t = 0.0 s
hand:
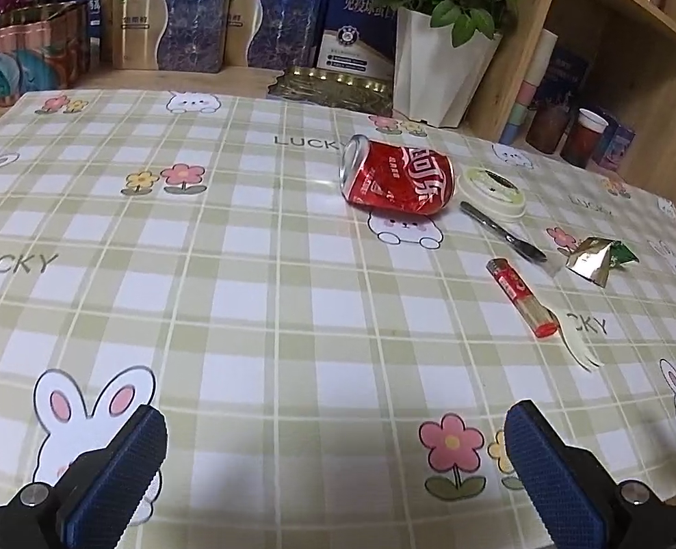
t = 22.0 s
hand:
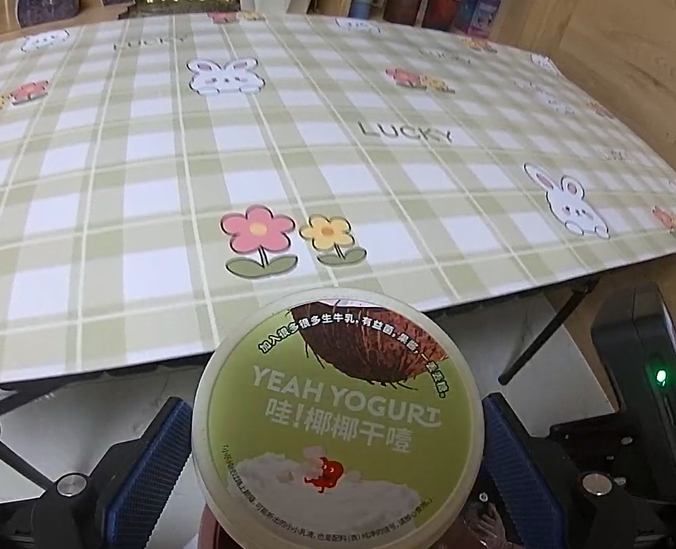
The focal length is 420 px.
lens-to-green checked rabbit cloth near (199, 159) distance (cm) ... 26.9
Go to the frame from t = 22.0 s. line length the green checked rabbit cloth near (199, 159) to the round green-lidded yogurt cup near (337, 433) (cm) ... 22.6
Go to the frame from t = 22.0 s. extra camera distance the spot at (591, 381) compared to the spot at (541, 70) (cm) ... 14.4
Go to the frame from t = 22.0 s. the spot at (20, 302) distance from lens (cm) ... 17.0
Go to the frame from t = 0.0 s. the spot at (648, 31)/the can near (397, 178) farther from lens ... spot at (648, 31)
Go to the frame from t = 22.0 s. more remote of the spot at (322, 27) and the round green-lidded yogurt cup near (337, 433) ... spot at (322, 27)
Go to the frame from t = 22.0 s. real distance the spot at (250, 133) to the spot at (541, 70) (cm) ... 66.8
